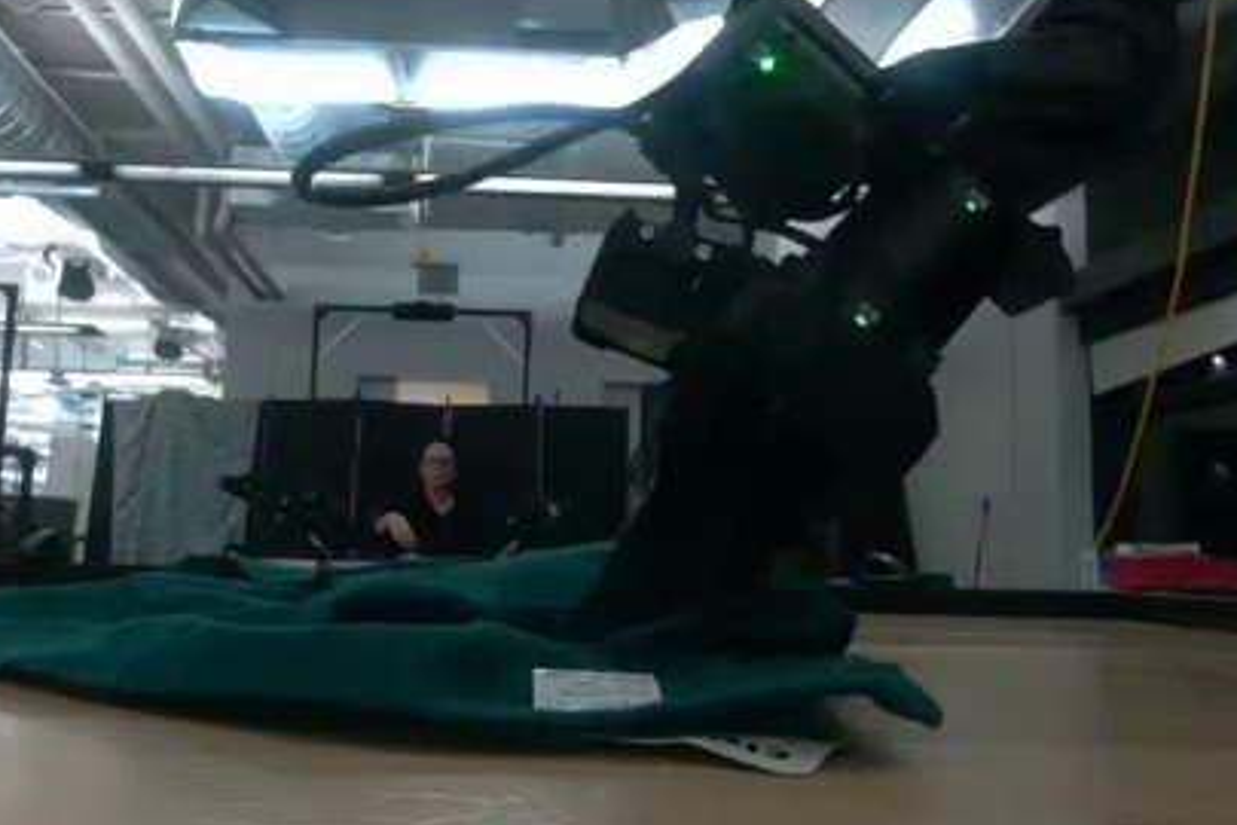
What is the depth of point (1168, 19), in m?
0.34
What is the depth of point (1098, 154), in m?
0.34
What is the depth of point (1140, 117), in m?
0.34
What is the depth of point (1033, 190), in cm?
35.9
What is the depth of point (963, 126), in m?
0.36
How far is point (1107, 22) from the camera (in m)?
0.34
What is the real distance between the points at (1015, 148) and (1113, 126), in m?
0.03
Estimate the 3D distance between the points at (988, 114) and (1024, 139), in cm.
1.5
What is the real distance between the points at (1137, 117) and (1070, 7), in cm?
4.4
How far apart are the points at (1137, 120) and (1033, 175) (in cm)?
3.5
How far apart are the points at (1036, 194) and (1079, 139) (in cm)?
2.6
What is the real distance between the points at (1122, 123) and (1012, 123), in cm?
3.5
